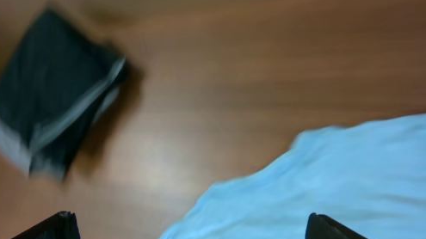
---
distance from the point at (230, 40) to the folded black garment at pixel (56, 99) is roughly 0.341 m
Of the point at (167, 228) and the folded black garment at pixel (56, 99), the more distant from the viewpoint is the folded black garment at pixel (56, 99).
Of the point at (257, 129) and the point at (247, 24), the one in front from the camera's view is the point at (257, 129).
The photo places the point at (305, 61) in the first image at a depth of 0.453 m.
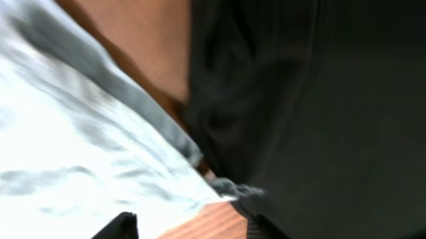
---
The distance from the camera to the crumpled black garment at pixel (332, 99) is 0.175 m.
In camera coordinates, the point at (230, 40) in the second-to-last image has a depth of 0.528 m.
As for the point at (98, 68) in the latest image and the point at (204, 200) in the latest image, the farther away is the point at (204, 200) in the latest image.
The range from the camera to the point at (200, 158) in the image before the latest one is 0.448 m.
